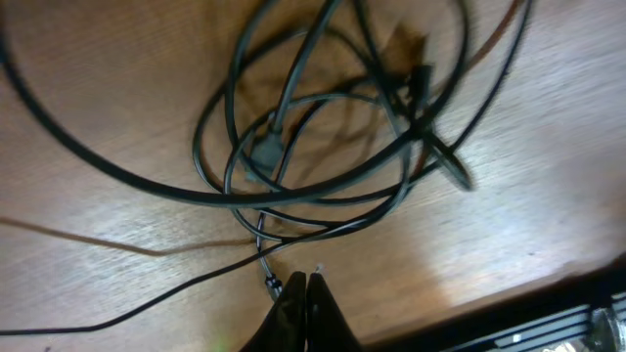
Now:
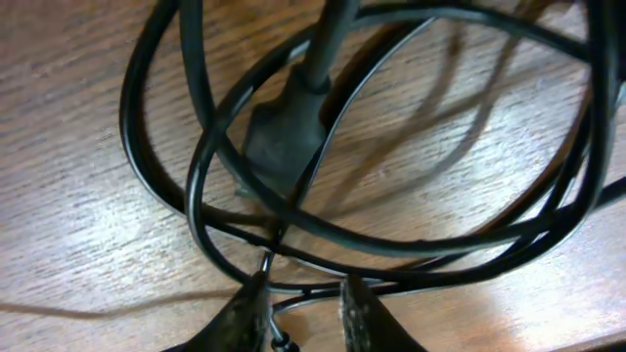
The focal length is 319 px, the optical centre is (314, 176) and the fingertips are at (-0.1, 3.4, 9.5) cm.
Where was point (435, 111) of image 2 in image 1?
[345, 137]
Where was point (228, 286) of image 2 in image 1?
[240, 237]
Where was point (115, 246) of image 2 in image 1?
[178, 211]
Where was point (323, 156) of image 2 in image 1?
[290, 159]
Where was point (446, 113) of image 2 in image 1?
[351, 138]
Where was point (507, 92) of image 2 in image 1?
[380, 128]
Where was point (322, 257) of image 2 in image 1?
[293, 216]
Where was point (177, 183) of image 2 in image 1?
[216, 174]
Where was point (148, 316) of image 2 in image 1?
[190, 257]
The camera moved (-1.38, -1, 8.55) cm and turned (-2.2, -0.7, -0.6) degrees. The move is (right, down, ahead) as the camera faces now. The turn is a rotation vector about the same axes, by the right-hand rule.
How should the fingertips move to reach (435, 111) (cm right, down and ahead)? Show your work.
Same point in image 1: (345, 137)
Lens distortion: small
Corrected for the turn = (345, 137) rotated by (2.2, 0.7, 0.6) degrees = (350, 125)
Shift in x = 350 − 435 = -85 px
Pixels from centre = 350 − 314 = 36 px
Depth = (focal length × move right − pixels from centre × move ahead) / shift = (319 × (-1.38) − 36 × 8.55) / (-85) = (-440.22 − 307.8) / (-85) = -748.02 / (-85) = 8.8 cm
Right of the camera = (x − centre x) × depth / focal length = (435 − 314) × 8.8 / 319 = 3.3 cm
Down from the camera = (y − centre y) × depth / focal length = (111 − 176) × 8.8 / 319 = -1.8 cm
Offset = (right, down, depth) − fingertips = (3.3, -1.8, 8.8) − (-0.1, 3.4, 9.5) = (3.4, -5.2, -0.7) cm
Would closing now pinch that exact spot? no
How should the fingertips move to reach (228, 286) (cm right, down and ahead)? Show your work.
Same point in image 1: (240, 237)
Lens distortion: small
Corrected for the turn = (240, 237) rotated by (2.2, 0.7, 0.6) degrees = (244, 223)
Shift in y = 223 − 286 = -63 px
Pixels from centre = 223 − 176 = 47 px
Depth = (focal length × move down − pixels from centre × move ahead) / shift = (319 × (-1) − 47 × 8.55) / (-63) = (-319 − 401.85) / (-63) = -720.85 / (-63) = 11.4 cm
Right of the camera = (x − centre x) × depth / focal length = (228 − 314) × 11.4 / 319 = -3.1 cm
Down from the camera = (y − centre y) × depth / focal length = (286 − 176) × 11.4 / 319 = 3.9 cm
Offset = (right, down, depth) − fingertips = (-3.1, 3.9, 11.4) − (-0.1, 3.4, 9.5) = (-3.0, 0.5, 1.9) cm
Would closing now pinch that exact spot? maybe
